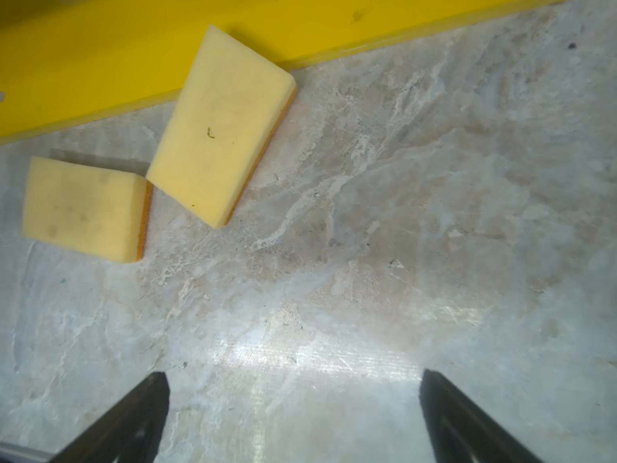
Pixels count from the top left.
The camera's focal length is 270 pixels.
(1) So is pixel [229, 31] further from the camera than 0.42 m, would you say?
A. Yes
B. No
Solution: B. No
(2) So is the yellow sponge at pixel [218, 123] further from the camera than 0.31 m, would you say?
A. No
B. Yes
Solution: A. No
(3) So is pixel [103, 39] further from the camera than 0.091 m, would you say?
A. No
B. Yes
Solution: B. Yes
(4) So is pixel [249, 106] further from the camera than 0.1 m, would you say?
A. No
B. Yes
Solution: B. Yes
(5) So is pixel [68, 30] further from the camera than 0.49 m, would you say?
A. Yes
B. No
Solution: B. No
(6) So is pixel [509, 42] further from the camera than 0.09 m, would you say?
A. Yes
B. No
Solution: A. Yes
